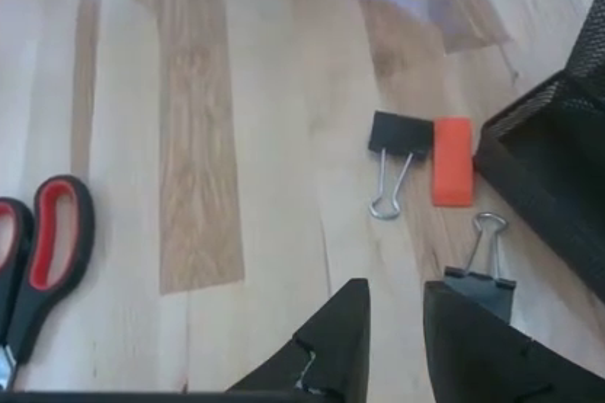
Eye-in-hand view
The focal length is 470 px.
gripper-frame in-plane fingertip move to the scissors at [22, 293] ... left: 18.2 centimetres, down: 6.7 centimetres
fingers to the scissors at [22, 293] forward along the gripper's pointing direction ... 11.7 centimetres
